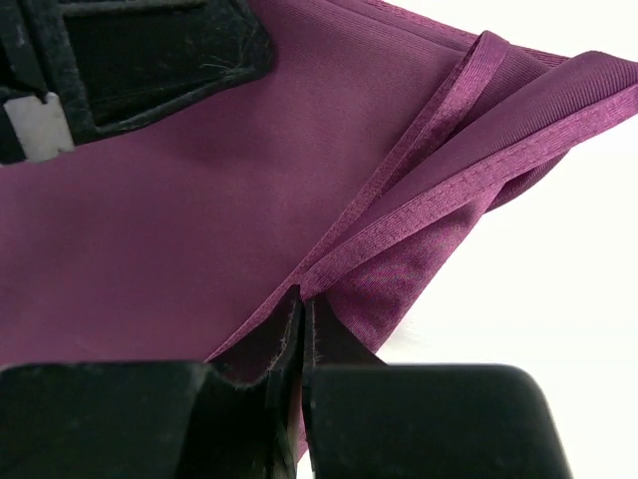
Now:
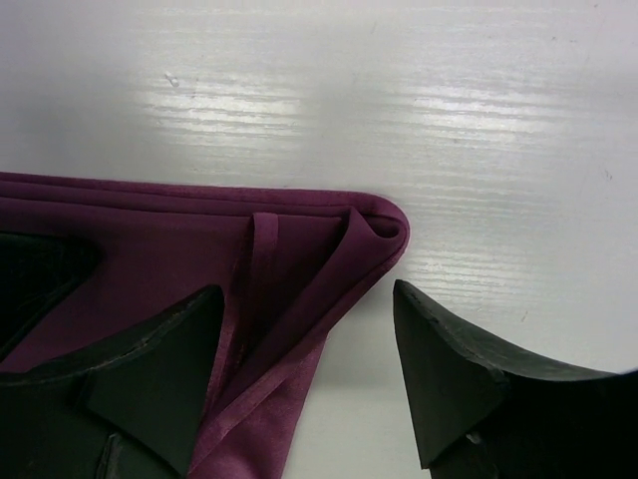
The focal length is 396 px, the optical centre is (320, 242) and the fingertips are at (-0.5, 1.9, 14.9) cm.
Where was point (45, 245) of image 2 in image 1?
[246, 9]
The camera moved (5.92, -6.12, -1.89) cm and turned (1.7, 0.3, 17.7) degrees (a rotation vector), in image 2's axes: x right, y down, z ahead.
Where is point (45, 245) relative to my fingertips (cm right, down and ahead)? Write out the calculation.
In image 1: (246, 9)
Lens distortion: small
Corrected for the turn = (246, 9) rotated by (-1.7, -0.3, -17.7) degrees = (180, 57)
Parallax in y = 57 - 245 = -188 px
Pixels from centre = 57 - 242 = -185 px
Depth = (focal length * move down - pixels from centre * move ahead) / parallax = (396 * (-6.12) - (-185) * (-1.89)) / (-188) = (-2423.52 - 349.65) / (-188) = -2773.17 / (-188) = 14.8 cm
Right of the camera: about -10.5 cm
Down from the camera: about 0.1 cm
Offset = (right, down, depth) - fingertips = (-10.5, 0.1, 14.8) - (-0.5, 1.9, 14.9) = (-10.0, -1.8, -0.1) cm
Between the fingers? no
